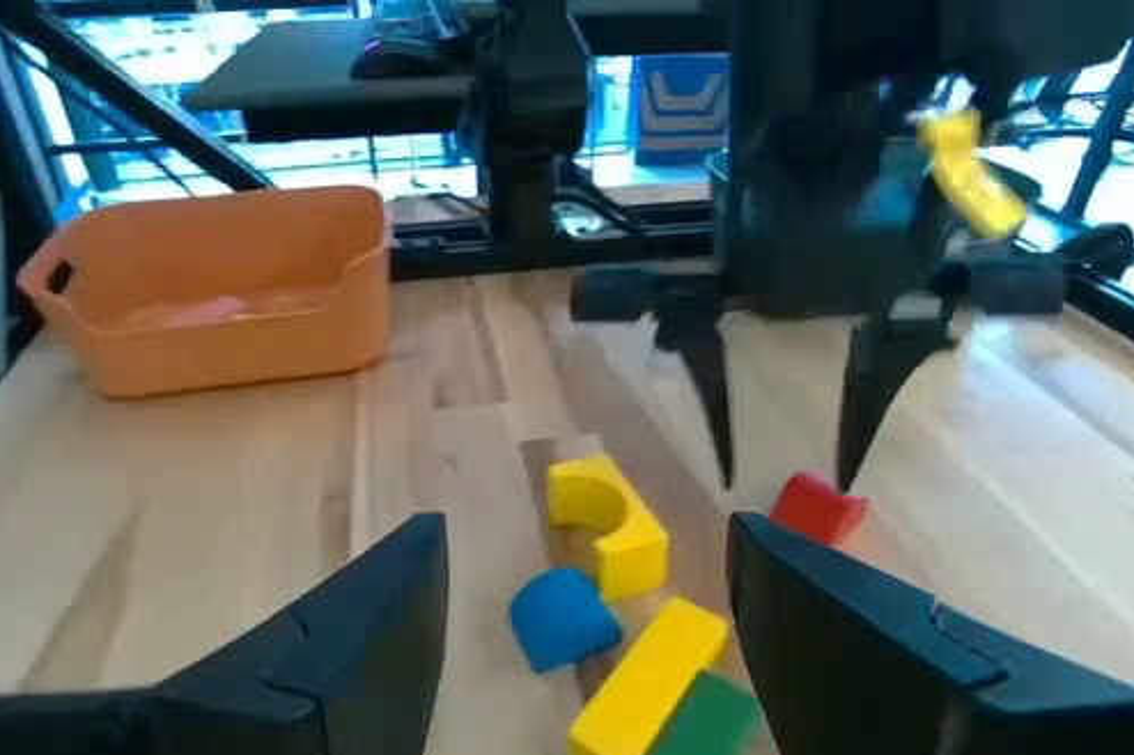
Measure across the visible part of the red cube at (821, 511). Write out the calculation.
Real span ~ 3.7 cm
Edges: (780, 490), (856, 529)
Span in pixels = sqrt((856 - 780)**2 + (529 - 490)**2) = 85 px
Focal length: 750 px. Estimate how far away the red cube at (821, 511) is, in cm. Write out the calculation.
Distance from the camera = focal length * real span / span in pixels = 750 * 3.7 / 85 = 32.6 cm
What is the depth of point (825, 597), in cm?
7.8
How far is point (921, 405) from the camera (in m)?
0.425
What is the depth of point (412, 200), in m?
0.689
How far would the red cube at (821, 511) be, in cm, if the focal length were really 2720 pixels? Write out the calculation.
Distance from the camera = focal length * real span / span in pixels = 2720 * 3.7 / 85 = 118.4 cm
